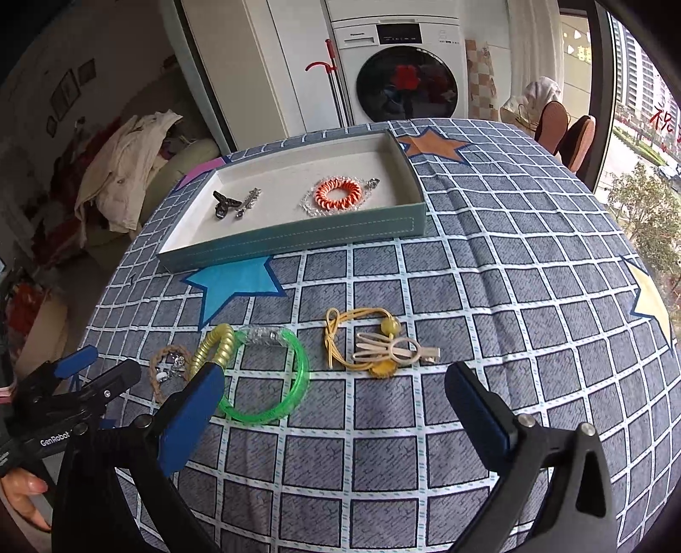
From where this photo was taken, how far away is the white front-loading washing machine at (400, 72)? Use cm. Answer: 87.5 cm
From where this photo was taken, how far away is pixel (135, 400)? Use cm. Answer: 18.0 cm
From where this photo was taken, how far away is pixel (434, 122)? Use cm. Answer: 40.2 cm
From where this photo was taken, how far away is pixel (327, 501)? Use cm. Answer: 11.7 cm
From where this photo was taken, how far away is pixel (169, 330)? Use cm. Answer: 22.4 cm
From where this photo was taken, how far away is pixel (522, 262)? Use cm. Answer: 18.7 cm
